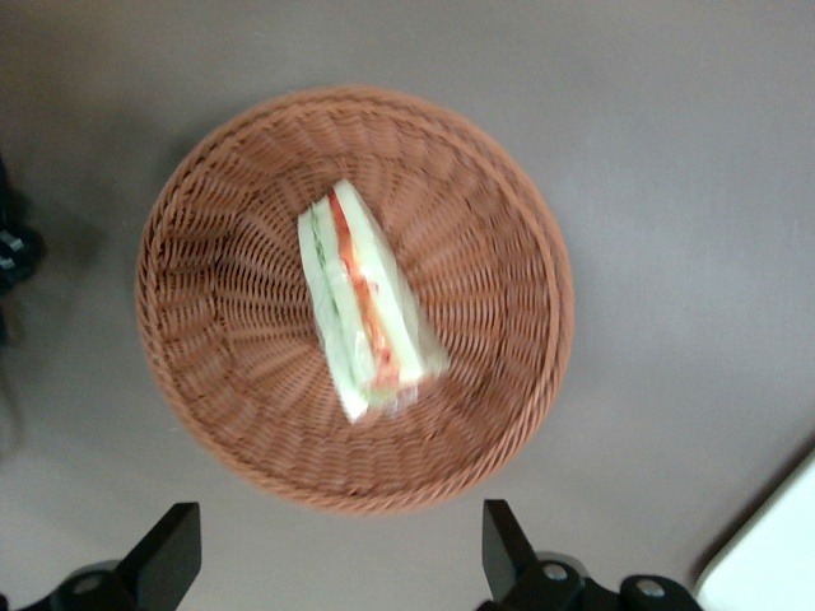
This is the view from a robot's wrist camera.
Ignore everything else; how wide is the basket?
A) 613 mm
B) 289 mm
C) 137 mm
B) 289 mm

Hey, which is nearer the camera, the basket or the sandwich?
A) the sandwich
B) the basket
A) the sandwich

